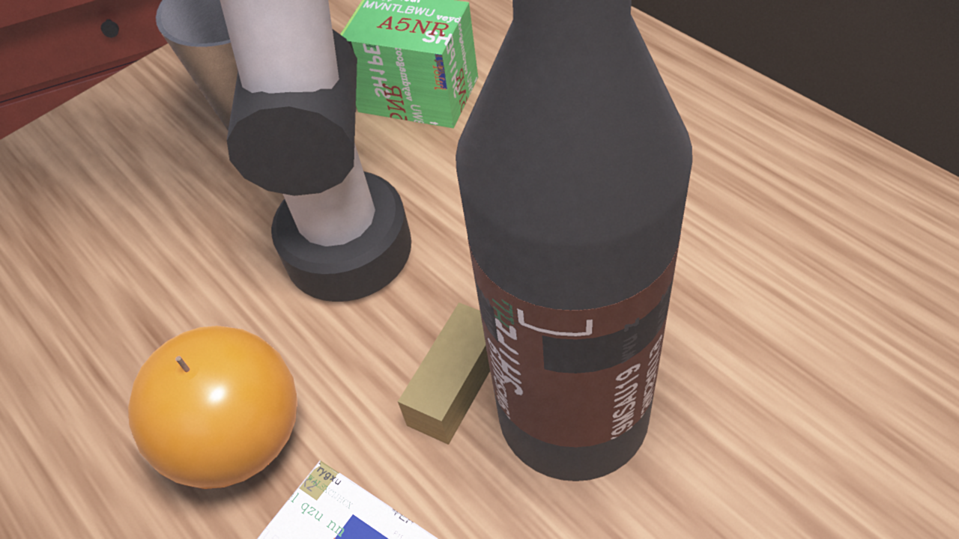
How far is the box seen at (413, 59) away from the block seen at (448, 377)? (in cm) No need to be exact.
about 21 centimeters

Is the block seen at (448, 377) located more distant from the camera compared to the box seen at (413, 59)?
no

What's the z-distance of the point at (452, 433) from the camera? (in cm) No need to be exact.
about 41 centimeters

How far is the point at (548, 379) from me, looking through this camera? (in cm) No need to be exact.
about 31 centimeters

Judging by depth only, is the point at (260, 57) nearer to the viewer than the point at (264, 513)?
yes

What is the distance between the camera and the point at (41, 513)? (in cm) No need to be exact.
about 41 centimeters

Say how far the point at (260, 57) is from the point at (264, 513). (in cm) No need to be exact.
about 21 centimeters

